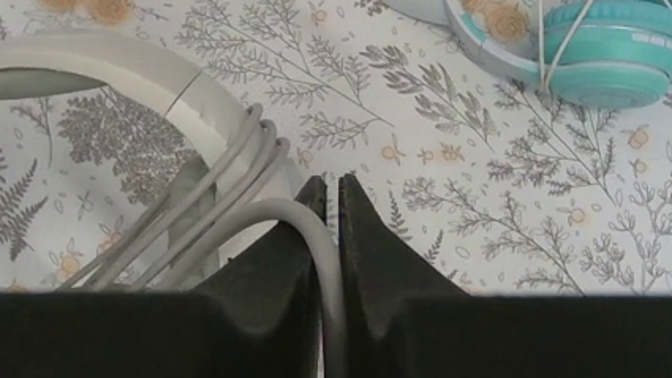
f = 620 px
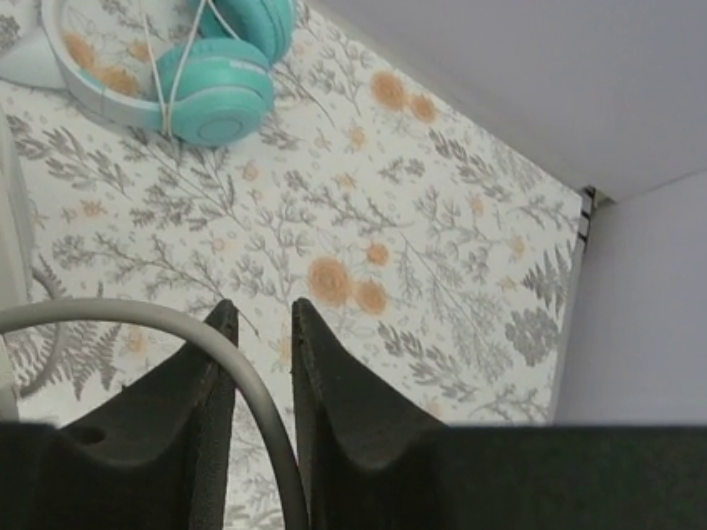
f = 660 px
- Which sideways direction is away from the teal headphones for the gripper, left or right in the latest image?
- right
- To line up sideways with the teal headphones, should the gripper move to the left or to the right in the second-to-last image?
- right
